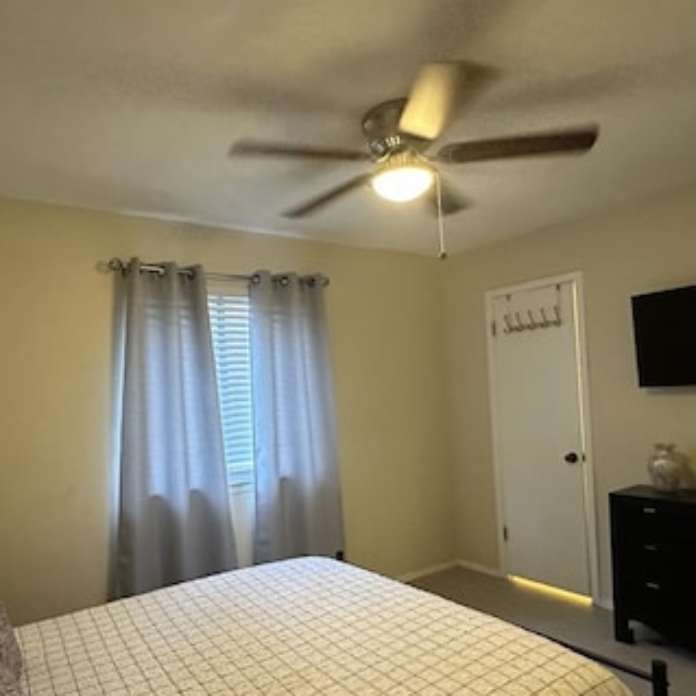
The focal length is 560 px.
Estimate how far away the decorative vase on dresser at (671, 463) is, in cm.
312.1
